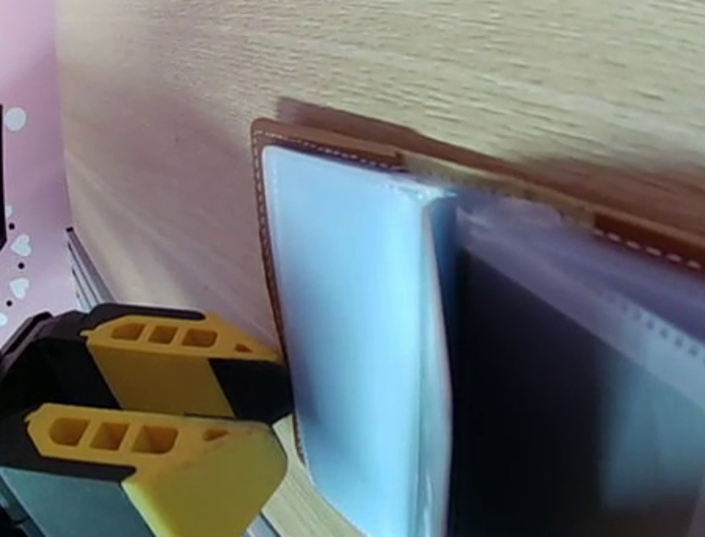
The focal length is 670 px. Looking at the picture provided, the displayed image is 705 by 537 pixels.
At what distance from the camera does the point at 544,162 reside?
95 millimetres

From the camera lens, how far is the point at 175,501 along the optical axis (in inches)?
5.35

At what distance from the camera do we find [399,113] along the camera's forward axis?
0.122 meters

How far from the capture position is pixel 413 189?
0.110 metres

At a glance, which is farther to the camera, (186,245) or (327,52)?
(186,245)

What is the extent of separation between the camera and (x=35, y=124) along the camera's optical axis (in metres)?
0.586

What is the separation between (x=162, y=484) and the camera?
133 mm

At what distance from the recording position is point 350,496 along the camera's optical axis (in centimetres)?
16.3

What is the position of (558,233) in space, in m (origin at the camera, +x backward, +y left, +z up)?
(-0.087, -0.028, 0.005)

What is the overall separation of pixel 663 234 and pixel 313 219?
0.080 m

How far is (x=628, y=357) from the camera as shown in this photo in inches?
2.98

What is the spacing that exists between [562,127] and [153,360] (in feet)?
0.443

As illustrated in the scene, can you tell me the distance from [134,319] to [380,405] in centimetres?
9.7

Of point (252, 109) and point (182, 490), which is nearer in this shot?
point (182, 490)

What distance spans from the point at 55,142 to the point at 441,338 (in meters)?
0.609

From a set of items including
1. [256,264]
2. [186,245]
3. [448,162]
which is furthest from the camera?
[186,245]

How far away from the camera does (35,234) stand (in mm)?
626

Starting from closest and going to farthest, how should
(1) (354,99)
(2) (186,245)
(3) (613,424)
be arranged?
1. (3) (613,424)
2. (1) (354,99)
3. (2) (186,245)

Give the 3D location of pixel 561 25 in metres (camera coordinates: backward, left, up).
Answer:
(-0.085, -0.028, 0.034)

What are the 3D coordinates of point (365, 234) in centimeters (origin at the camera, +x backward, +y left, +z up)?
(-12.6, -0.2, 0.6)

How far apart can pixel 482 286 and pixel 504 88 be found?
3.1 cm

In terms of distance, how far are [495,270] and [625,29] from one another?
1.52 inches
